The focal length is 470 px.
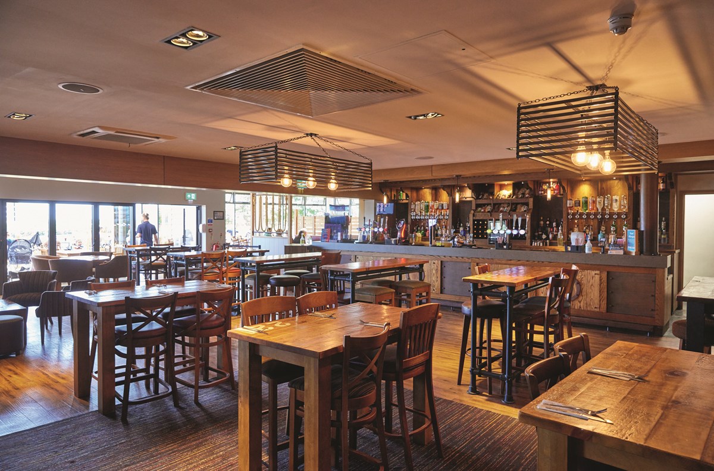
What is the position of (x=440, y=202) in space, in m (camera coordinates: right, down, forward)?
(2.18, -0.87, 12.29)

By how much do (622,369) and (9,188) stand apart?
13.4 m

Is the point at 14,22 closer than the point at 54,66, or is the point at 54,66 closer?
the point at 14,22

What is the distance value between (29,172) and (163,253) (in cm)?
375

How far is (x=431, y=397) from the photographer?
324cm

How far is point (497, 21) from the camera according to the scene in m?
2.76

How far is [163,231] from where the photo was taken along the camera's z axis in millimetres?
15594

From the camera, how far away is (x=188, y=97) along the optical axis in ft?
14.8

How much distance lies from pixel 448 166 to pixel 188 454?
7.88m

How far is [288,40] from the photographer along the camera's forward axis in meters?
3.07

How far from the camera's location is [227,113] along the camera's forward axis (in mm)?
5148

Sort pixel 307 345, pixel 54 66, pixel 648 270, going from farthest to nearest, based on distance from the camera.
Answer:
pixel 648 270 → pixel 54 66 → pixel 307 345

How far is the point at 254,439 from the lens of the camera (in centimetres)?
291

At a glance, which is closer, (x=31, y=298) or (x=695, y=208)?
(x=31, y=298)

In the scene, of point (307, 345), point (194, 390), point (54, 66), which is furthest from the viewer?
point (194, 390)

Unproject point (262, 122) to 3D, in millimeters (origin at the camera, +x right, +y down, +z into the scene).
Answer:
(-1141, -1355, 5633)

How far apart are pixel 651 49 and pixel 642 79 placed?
31.2 inches

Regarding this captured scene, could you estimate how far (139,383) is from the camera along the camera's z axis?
4789 mm

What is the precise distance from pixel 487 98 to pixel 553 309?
2.23 metres

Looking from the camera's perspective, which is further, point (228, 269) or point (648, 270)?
point (228, 269)

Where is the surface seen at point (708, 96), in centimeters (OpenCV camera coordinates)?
(334, -132, 445)

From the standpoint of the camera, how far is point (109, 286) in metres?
4.72

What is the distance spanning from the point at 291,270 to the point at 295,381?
569 cm
